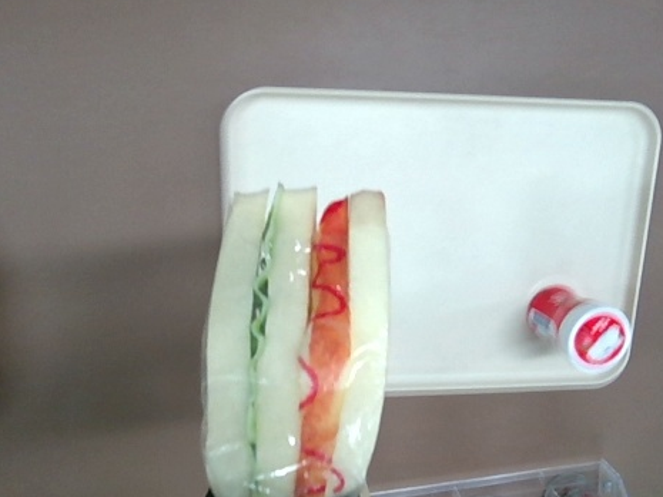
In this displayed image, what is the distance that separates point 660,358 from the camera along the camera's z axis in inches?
20.56

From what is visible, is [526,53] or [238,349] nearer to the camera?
[238,349]

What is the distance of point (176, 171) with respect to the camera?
1.523 feet

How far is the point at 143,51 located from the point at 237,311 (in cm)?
37.8

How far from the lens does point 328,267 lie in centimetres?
13.9

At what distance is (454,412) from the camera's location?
51.8 centimetres

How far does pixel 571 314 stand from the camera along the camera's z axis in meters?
0.449

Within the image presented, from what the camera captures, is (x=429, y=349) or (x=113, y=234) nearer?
(x=113, y=234)

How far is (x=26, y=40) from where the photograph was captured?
44.1 cm

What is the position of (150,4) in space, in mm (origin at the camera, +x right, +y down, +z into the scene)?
(-139, -187, 442)

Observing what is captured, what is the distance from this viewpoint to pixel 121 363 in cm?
48.8

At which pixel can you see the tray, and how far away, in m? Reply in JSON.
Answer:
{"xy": [471, 200], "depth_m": 0.483}

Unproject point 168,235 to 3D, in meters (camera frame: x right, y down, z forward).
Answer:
(-0.136, -0.010, 0.472)

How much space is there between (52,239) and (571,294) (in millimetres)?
452

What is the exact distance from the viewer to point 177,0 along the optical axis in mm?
442

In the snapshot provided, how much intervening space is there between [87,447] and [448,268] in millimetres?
363

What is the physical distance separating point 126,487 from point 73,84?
355 mm

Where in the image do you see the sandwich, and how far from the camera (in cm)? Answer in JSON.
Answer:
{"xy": [300, 356], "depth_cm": 12.6}
